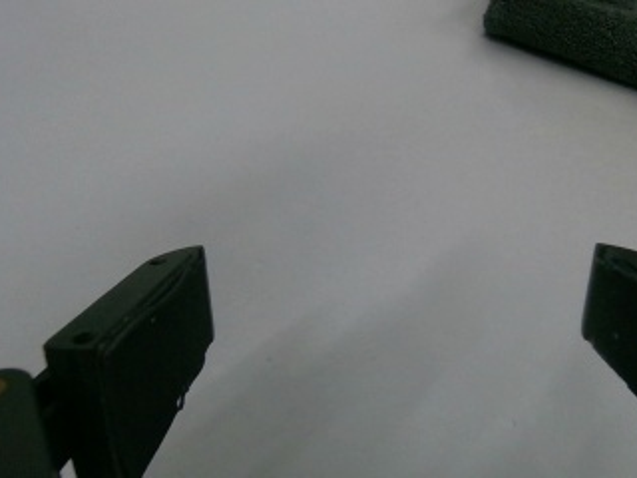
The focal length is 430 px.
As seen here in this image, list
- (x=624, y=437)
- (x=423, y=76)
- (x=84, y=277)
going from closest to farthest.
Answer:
1. (x=624, y=437)
2. (x=84, y=277)
3. (x=423, y=76)

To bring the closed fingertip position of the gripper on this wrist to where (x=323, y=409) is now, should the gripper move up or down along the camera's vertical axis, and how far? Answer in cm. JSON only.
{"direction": "down", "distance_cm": 4.1}

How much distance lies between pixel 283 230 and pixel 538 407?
0.328ft

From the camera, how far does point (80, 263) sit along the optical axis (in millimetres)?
151

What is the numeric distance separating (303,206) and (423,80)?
3.67 inches

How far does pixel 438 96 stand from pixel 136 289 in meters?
0.167

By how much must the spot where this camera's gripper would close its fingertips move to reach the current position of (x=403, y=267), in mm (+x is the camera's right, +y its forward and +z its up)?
(11, 36, -2)

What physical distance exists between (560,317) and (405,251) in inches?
2.20

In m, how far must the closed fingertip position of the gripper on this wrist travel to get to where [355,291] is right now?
0.033

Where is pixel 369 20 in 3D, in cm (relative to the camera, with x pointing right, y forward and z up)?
(2.8, 23.0, 11.7)

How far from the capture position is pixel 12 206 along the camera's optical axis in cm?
16.5

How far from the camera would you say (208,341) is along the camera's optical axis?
9.3 centimetres

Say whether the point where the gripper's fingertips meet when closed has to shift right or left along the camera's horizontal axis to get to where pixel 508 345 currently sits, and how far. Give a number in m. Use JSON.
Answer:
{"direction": "right", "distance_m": 0.042}

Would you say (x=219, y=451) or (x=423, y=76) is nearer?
(x=219, y=451)

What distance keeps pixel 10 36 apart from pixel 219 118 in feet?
0.397

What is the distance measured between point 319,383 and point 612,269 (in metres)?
0.083

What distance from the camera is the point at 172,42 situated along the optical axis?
219 millimetres

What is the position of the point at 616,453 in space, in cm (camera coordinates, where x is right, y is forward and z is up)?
(8.4, 11.4, -6.0)

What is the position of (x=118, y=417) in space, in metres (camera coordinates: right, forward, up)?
(-0.028, 0.063, -0.025)

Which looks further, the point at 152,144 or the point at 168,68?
the point at 168,68

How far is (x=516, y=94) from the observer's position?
198 millimetres

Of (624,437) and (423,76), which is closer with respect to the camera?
(624,437)

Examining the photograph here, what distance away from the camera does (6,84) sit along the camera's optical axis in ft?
0.664

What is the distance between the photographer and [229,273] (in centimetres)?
14.8

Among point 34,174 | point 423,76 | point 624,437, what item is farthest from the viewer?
point 423,76

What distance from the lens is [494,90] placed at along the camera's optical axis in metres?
0.200

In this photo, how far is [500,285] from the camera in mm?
144
